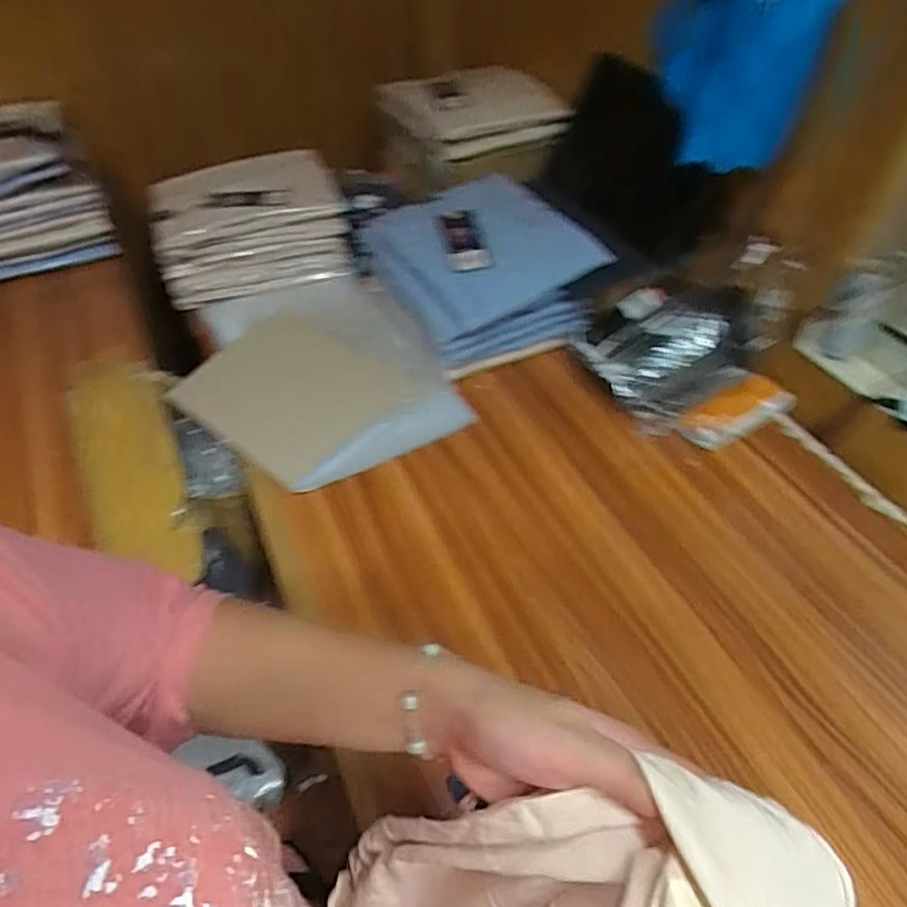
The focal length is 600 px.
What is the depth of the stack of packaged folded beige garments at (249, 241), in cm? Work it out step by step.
Edges: (153, 250), (345, 205)
Physical size ~ 30.2 cm
Size in the image = sqrt((345 - 153)**2 + (250 - 205)**2) = 197 px
Depth = focal length * physical size / size in the image = 600 * 30.2 / 197 = 92.0 cm
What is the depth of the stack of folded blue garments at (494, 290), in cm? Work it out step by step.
Edges: (396, 303), (590, 233)
Physical size ~ 27.8 cm
Size in the image = sqrt((590 - 396)**2 + (303 - 233)**2) = 206 px
Depth = focal length * physical size / size in the image = 600 * 27.8 / 206 = 81.0 cm
